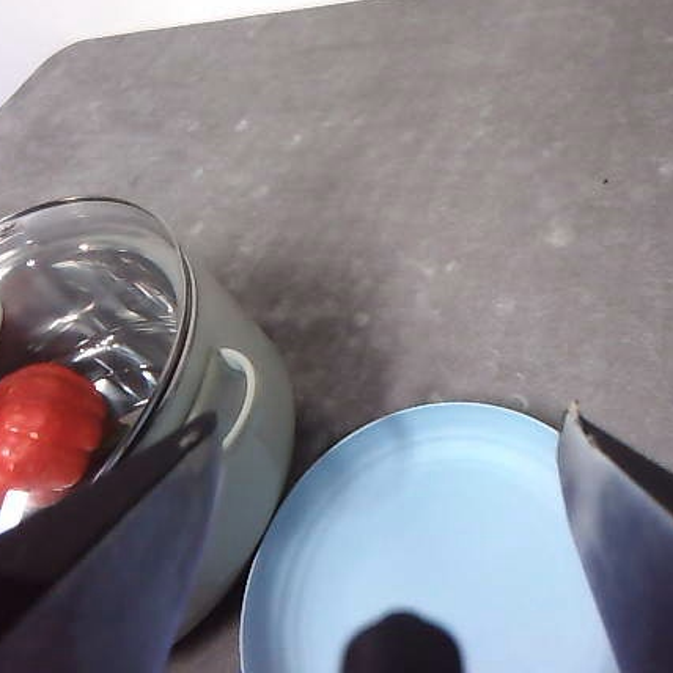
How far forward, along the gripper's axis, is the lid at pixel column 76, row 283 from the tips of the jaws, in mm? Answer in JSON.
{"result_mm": 307}

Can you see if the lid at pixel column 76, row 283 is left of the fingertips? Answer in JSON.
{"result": true}

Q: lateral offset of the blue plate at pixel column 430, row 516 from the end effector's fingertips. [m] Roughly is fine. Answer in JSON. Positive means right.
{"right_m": 0.02}

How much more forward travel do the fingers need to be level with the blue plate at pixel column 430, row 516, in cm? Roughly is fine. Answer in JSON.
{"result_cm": 20}

